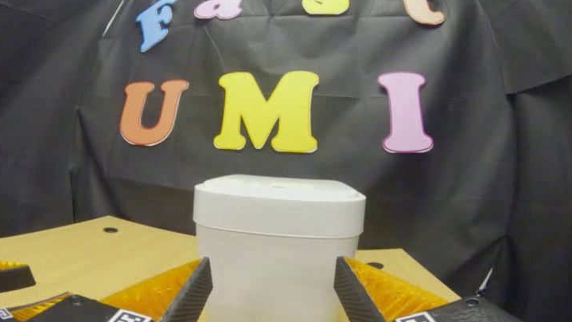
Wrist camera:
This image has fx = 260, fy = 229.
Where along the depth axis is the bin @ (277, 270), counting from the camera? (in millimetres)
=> That's 264 mm.
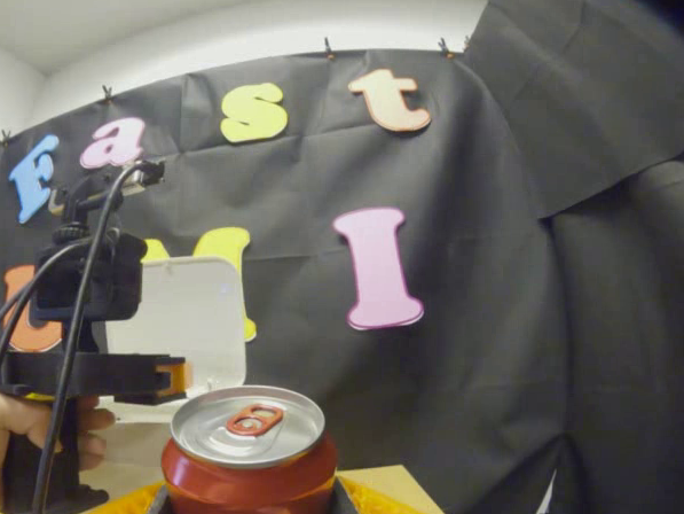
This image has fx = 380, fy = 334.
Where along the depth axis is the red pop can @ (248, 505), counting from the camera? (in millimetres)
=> That's 78 mm.
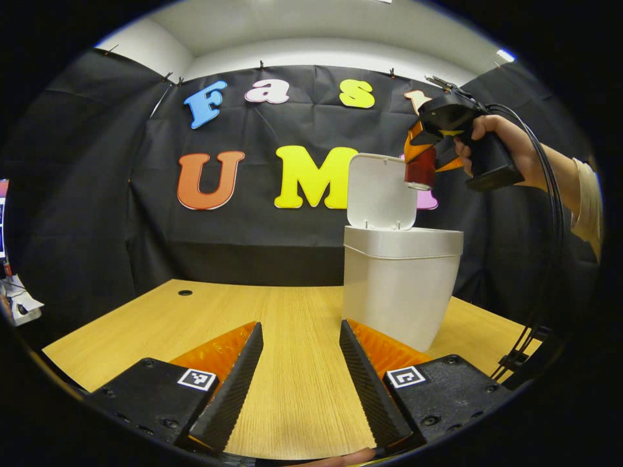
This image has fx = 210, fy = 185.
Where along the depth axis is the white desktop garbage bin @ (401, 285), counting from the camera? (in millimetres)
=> That's 261 mm.
